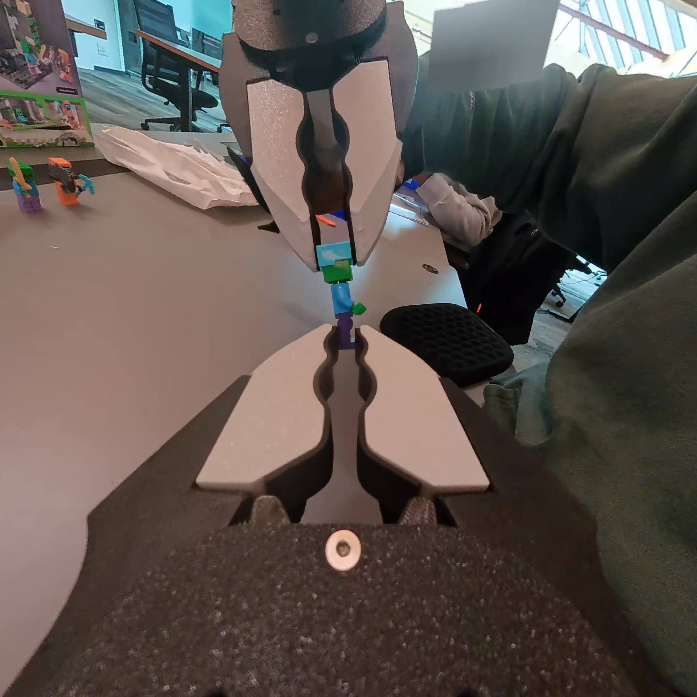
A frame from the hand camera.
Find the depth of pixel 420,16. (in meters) 4.215 meters.
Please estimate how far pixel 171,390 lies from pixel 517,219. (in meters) 1.021 meters.
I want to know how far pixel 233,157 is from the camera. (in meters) 0.160 meters.
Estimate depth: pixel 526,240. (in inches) 34.1 inches.
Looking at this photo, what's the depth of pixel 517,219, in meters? 0.884 meters.
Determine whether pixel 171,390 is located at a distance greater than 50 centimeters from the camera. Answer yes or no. No.
